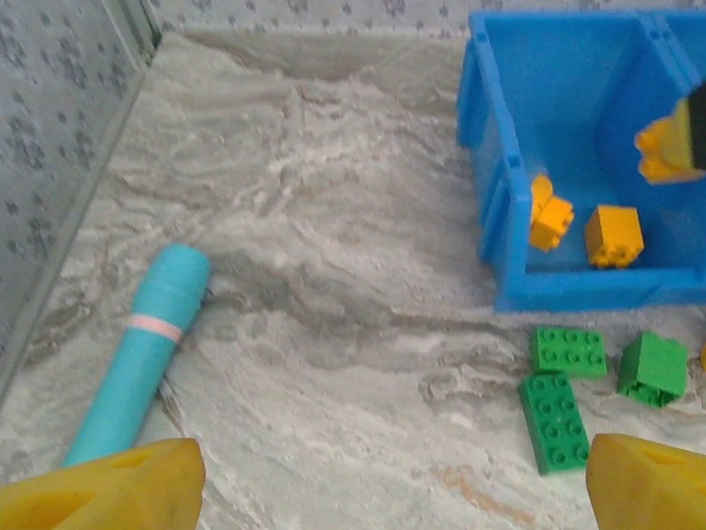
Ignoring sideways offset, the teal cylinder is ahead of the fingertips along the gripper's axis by 19 centimeters.
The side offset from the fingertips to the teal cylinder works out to 17 centimeters left.
